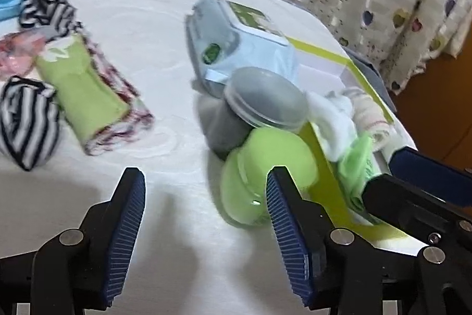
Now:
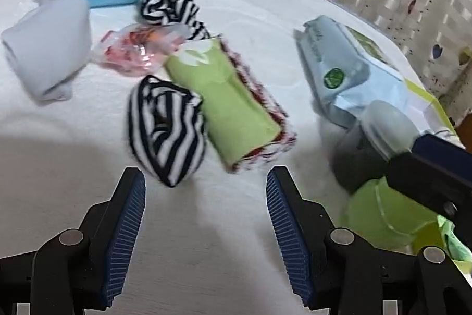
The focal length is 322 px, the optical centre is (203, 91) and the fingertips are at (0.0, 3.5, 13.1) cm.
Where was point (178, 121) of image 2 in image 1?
[29, 112]
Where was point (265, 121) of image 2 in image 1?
[115, 102]
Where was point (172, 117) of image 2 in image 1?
[23, 108]
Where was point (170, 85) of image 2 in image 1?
[27, 82]
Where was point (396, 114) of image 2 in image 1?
[268, 77]
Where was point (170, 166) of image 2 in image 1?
[24, 151]
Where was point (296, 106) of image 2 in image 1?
[171, 86]
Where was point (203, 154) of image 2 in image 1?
[57, 139]
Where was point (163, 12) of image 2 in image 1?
[36, 18]
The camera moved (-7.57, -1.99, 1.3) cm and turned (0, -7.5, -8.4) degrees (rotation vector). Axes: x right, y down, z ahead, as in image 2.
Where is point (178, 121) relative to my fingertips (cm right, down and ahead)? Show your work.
In image 1: (29, 112)
Lens distortion: too large to triangulate
Depth ≈ 19.2 cm
Right of the camera = (x − centre x) × depth ÷ focal length = (178 − 203) × 19.2 ÷ 322 = -1.5 cm
Down from the camera = (y − centre y) × depth ÷ focal length = (121 − 91) × 19.2 ÷ 322 = 1.8 cm
Offset = (right, down, depth) − fingertips = (-1.5, 1.8, 19.2) − (0.0, 3.5, 13.1) = (-1.5, -1.7, 6.1) cm
Would the fingertips close on that exact spot? no
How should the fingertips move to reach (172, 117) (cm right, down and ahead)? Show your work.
In image 1: (23, 108)
Lens distortion: too large to triangulate
Depth ≈ 19.2 cm
Right of the camera = (x − centre x) × depth ÷ focal length = (172 − 203) × 19.2 ÷ 322 = -1.8 cm
Down from the camera = (y − centre y) × depth ÷ focal length = (117 − 91) × 19.2 ÷ 322 = 1.6 cm
Offset = (right, down, depth) − fingertips = (-1.8, 1.6, 19.2) − (0.0, 3.5, 13.1) = (-1.8, -1.9, 6.1) cm
Would the fingertips close on that exact spot? no
